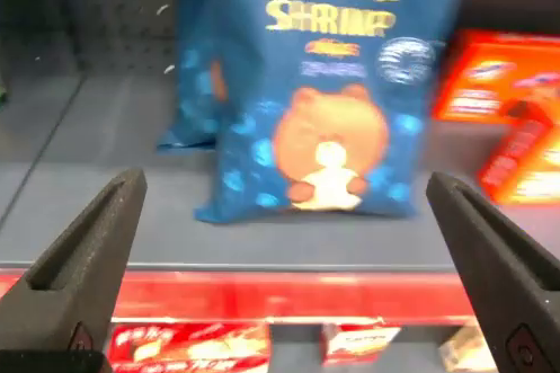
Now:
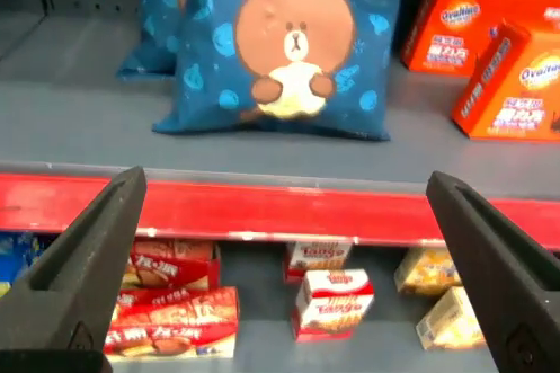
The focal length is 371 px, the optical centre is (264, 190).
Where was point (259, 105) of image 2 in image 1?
[295, 204]
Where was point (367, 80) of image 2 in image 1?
[398, 175]
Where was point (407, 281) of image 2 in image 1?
hidden
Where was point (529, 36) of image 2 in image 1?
[558, 125]
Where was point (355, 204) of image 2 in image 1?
[385, 291]
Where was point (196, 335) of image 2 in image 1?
[230, 364]
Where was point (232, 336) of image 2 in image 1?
[264, 366]
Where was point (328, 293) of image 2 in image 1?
[355, 326]
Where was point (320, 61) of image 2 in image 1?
[352, 165]
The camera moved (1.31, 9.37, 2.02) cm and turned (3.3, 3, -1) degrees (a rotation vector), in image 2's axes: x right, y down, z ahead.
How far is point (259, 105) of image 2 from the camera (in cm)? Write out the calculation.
Match in image 1: (295, 204)
Lens distortion: small
With the camera's turn undone = (295, 204) rotated by (-3.3, -3, 1) degrees = (275, 226)
Parallax in y = 226 - 105 = 121 px
Pixels from centre = 226 - 190 = 36 px
Depth = (focal length · move down - pixels from centre · move ahead) / parallax = (371 · 9.37 - 36 · 2.02) / 121 = (3476.27 - 72.72) / 121 = 3403.55 / 121 = 28.1 cm
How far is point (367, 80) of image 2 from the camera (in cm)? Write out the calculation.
Match in image 1: (398, 175)
Lens distortion: small
With the camera's turn undone = (398, 175) rotated by (-3.3, -3, 1) degrees = (376, 199)
Parallax in y = 199 - 80 = 119 px
Pixels from centre = 199 - 190 = 9 px
Depth = (focal length · move down - pixels from centre · move ahead) / parallax = (371 · 9.37 - 9 · 2.02) / 119 = (3476.27 - 18.18) / 119 = 3458.09 / 119 = 29.1 cm
